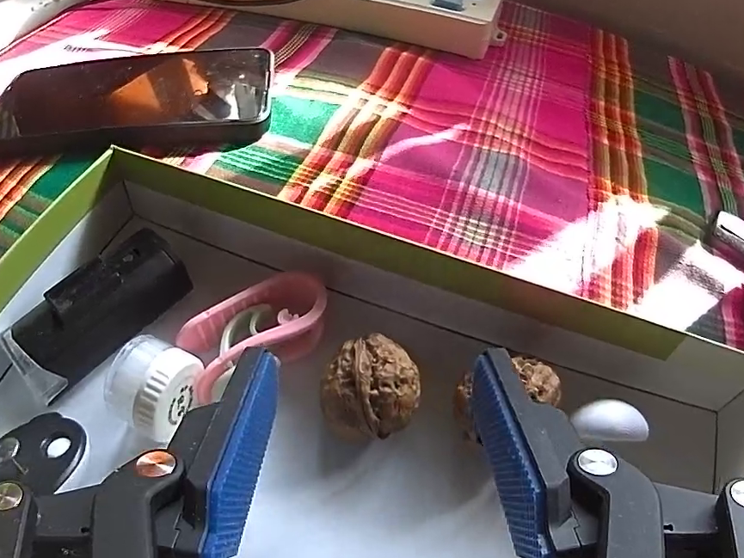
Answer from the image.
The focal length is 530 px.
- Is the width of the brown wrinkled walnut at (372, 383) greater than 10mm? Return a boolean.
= True
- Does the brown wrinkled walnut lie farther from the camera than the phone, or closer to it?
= closer
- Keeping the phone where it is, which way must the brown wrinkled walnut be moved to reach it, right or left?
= left
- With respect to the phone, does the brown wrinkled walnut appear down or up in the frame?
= down
